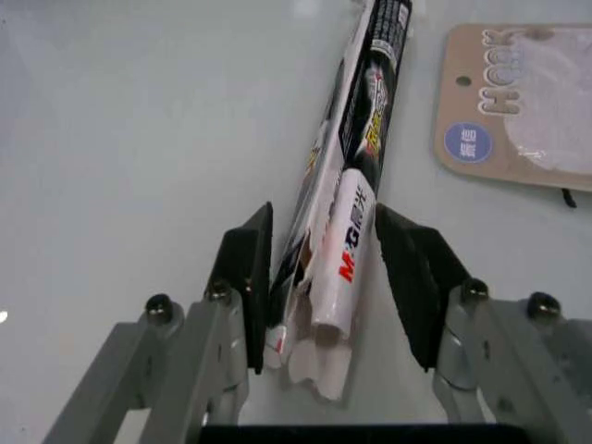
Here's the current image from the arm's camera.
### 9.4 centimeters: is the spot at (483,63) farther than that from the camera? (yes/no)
Yes

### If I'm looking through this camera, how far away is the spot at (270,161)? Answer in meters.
0.150 meters

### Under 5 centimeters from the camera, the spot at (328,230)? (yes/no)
No

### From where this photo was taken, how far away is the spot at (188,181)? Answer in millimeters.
150 millimeters

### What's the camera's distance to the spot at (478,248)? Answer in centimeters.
11.8 centimeters

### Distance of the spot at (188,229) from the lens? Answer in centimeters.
13.7 centimeters

